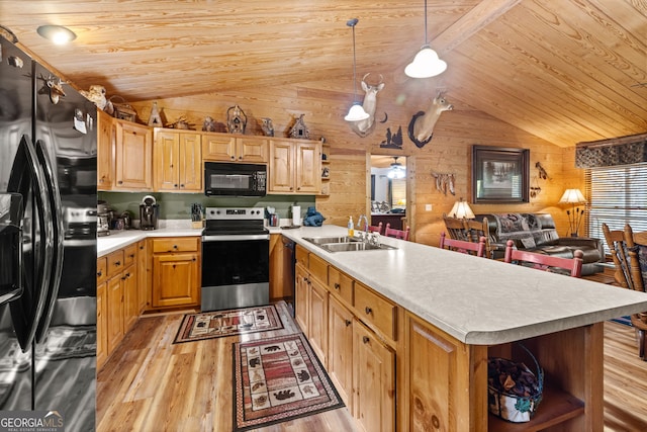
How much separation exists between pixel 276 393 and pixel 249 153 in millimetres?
2706

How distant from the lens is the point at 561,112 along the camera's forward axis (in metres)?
4.87

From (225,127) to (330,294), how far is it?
2956 millimetres

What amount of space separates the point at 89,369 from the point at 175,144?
109 inches

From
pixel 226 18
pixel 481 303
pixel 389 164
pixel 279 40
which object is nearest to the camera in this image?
pixel 481 303

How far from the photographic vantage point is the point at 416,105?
16.1 feet

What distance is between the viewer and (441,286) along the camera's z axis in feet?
3.95

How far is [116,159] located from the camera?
312cm

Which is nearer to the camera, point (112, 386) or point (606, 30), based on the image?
point (112, 386)

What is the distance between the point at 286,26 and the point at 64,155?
7.27 ft

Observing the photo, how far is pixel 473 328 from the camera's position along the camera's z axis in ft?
2.63

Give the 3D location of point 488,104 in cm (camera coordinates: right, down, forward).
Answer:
(284, -191, 514)

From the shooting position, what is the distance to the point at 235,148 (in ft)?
12.1

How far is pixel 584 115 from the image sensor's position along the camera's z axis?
478 centimetres

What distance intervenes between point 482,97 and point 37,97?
5.60m

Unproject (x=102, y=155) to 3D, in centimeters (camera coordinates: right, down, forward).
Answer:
(-209, -57, 284)

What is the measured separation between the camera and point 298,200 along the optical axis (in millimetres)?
4328

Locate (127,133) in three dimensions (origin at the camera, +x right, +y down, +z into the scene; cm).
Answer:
(-211, -90, 324)

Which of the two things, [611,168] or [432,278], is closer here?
[432,278]

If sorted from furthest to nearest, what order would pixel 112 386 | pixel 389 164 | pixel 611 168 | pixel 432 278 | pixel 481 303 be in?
pixel 389 164 → pixel 611 168 → pixel 112 386 → pixel 432 278 → pixel 481 303

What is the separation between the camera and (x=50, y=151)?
1.09 m

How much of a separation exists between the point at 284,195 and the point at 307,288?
2043 mm

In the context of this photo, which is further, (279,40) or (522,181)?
(522,181)
